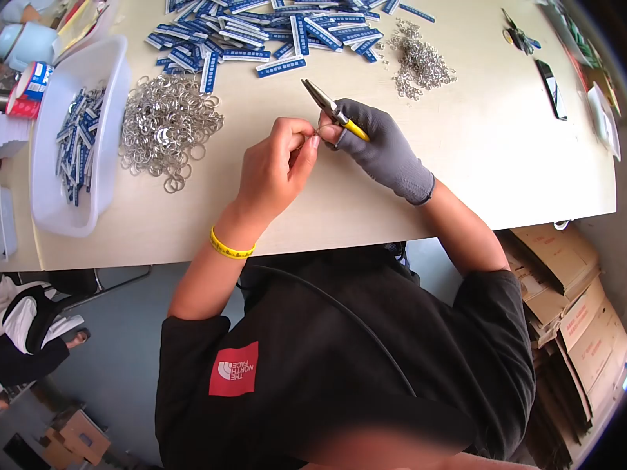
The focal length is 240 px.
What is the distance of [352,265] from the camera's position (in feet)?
1.161

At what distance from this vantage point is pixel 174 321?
0.291m

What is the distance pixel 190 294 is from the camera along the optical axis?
11.45 inches

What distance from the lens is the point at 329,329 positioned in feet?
0.785

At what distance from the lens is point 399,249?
458mm

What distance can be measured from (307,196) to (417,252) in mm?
941

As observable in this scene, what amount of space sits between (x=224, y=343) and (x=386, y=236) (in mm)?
260

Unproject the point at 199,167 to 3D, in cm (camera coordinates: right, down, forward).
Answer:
(-16.2, -9.8, 31.0)

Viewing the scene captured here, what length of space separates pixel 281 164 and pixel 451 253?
0.275 meters

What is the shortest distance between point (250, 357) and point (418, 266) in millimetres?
1066

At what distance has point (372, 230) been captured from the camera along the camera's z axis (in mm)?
337

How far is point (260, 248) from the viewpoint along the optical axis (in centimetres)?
33.8

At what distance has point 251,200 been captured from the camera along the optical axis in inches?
9.95

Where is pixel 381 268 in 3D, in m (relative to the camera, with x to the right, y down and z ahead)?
(0.098, 0.047, 0.333)

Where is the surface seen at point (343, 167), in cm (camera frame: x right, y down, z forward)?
(4.0, -8.7, 30.2)

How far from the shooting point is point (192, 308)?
0.292 metres

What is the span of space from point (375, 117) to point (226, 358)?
0.985 feet
